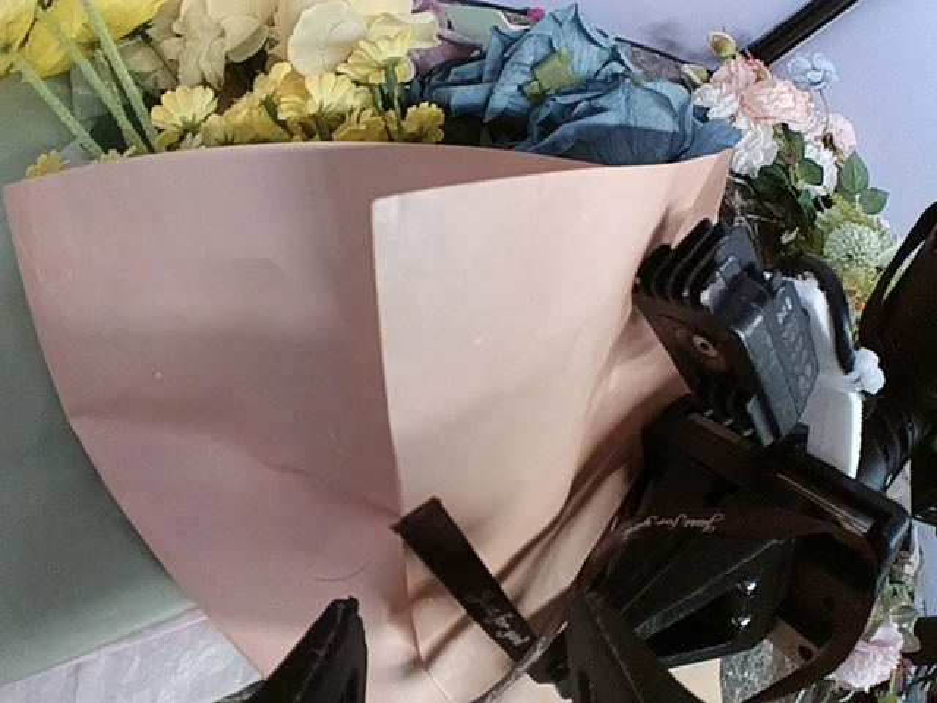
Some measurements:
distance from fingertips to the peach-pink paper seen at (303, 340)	68 mm
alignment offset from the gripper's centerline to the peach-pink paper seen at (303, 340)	35 mm left, then 47 mm up
